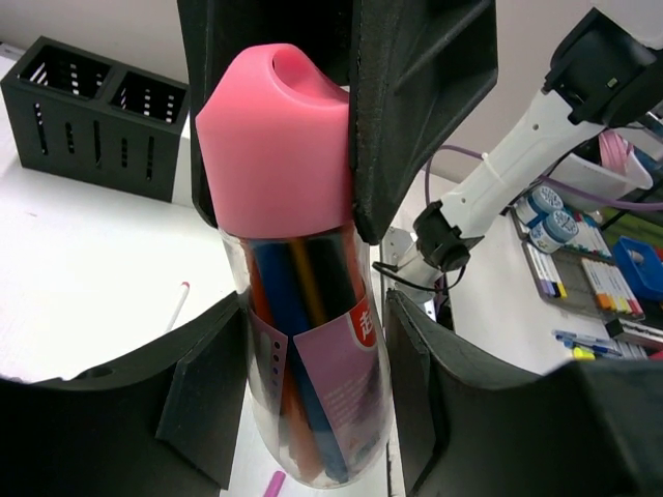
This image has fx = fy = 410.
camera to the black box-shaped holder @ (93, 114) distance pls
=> 18.3 inches or so.
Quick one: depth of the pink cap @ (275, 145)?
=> Roughly 3.5 inches.
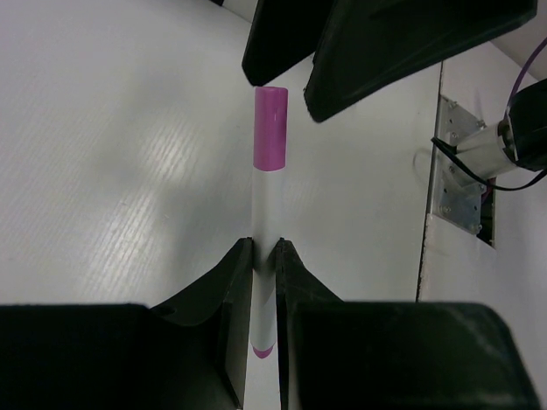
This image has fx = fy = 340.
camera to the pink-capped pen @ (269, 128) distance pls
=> 4.9 inches or so.
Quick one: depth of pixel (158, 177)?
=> Roughly 12.3 inches.
